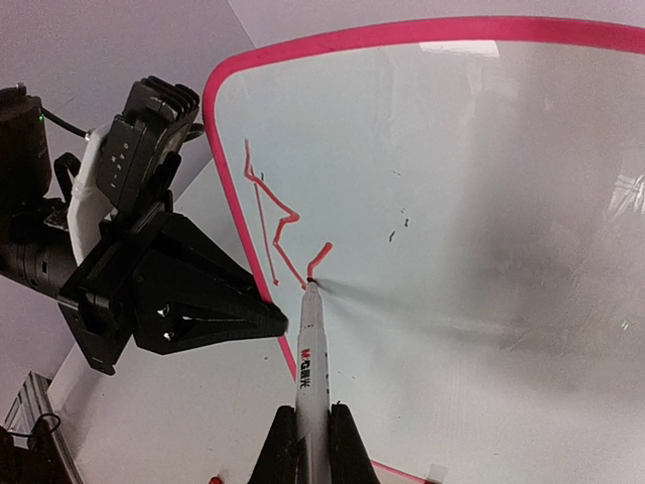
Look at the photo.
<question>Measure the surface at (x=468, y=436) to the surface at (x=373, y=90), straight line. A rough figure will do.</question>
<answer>178 millimeters</answer>
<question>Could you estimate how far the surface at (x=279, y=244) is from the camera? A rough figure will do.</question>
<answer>146 millimeters</answer>
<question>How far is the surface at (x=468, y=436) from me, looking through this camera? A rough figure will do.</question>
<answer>159 millimeters</answer>
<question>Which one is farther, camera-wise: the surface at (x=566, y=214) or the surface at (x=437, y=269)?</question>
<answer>The surface at (x=437, y=269)</answer>
